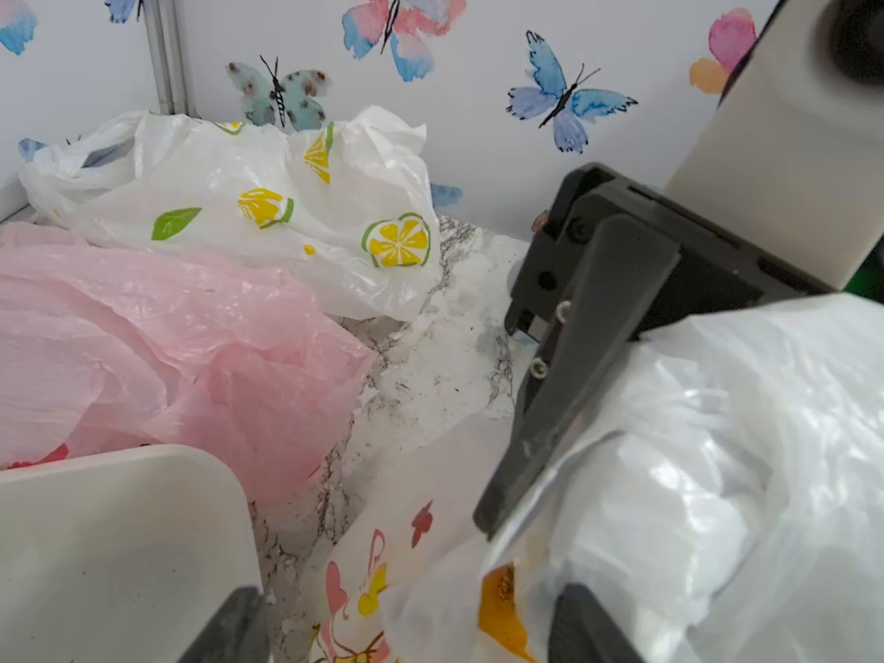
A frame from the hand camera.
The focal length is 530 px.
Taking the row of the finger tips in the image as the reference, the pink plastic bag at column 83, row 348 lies above it.
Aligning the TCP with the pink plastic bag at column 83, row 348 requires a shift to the left.
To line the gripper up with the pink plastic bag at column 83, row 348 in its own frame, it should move 16.8 cm left and 5.6 cm down.
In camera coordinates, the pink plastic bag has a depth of 27.9 cm.
